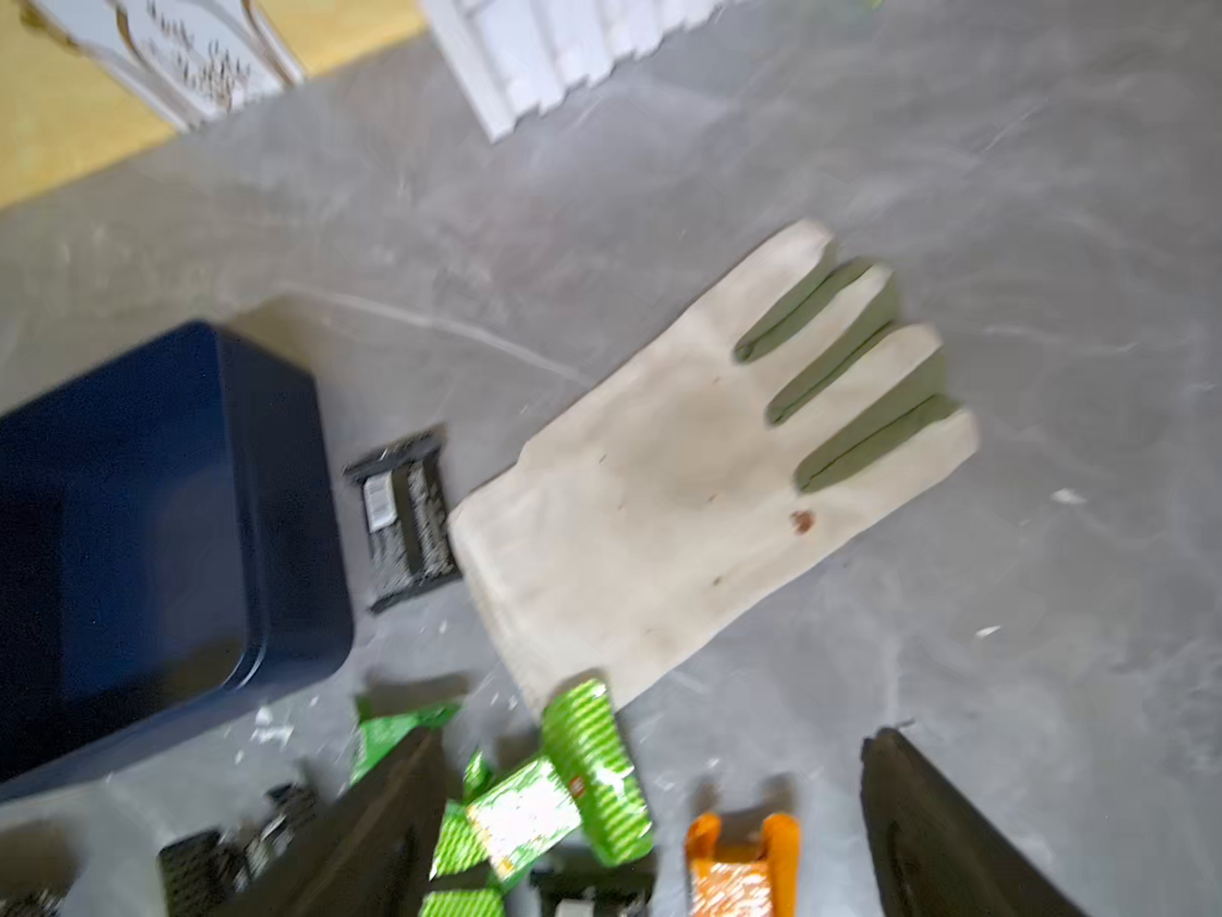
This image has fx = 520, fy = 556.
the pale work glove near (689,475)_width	13.1cm
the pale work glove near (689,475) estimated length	25.1cm
